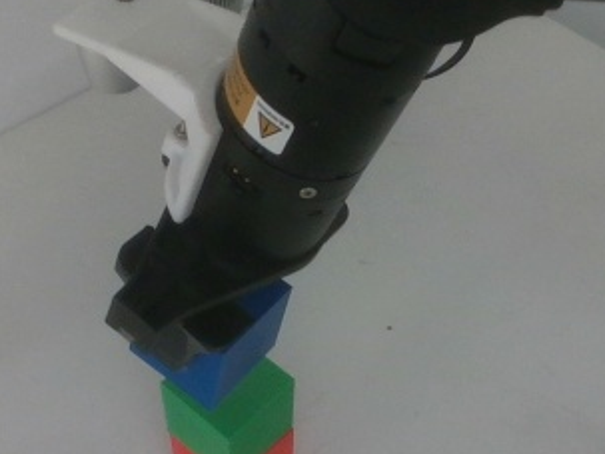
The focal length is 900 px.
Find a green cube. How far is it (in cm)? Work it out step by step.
Location: (230, 433)
Opposite edges: (176, 437), (291, 412)
Apparent size = sqrt((291 - 176)**2 + (437 - 412)**2) = 118 px
Actual size ~ 6.5 cm
Distance from the camera = focal length * actual size / apparent size = 900 * 6.5 / 118 = 49.6 cm
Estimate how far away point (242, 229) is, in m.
0.31
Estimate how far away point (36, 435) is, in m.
0.58
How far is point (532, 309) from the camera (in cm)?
63.3
